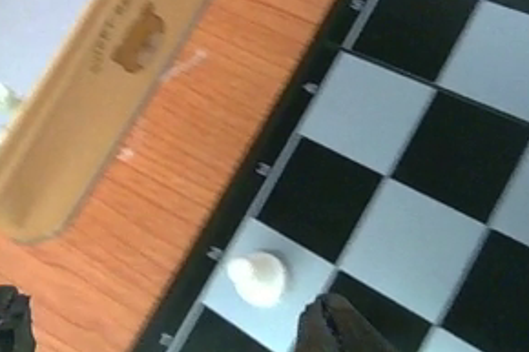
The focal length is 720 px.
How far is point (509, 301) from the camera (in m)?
0.193
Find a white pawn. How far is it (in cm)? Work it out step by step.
Pixel: (258, 274)
Edges: (230, 279), (287, 279)
Apparent size = 287 - 230 = 57 px
Physical size: about 1.7 cm
Distance = focal length * physical size / apparent size = 720 * 1.7 / 57 = 21.5 cm
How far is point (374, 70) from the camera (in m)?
0.234
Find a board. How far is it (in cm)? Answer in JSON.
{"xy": [497, 155], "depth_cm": 20.8}
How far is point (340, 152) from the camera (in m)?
0.229
